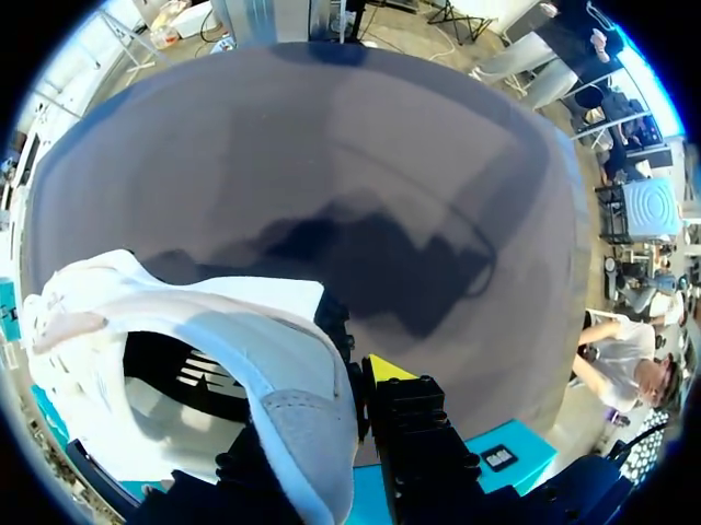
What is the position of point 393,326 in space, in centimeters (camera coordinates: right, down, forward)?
(5.0, 6.5, 25.0)

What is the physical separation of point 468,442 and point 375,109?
1.738ft

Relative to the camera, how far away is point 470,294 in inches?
10.39

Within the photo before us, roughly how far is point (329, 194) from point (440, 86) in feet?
0.833

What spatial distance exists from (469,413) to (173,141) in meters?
0.580

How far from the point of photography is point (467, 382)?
0.270m

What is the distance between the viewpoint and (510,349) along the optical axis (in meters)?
0.281

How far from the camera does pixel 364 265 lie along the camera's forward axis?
0.796 ft

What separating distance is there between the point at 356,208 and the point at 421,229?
0.077 metres

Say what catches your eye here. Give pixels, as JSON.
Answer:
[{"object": "heel wall", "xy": [297, 420]}]

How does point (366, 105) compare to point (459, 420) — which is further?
point (459, 420)

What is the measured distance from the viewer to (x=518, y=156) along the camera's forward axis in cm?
27.3

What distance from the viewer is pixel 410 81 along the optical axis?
0.797 feet

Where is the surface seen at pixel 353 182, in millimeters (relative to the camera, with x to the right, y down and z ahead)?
(5, -93, 238)

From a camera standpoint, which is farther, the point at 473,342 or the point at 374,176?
the point at 473,342

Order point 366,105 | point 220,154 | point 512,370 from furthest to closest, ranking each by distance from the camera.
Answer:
point 512,370 > point 366,105 > point 220,154

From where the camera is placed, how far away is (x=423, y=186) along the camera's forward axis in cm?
24.9

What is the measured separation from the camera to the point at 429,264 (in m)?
0.253
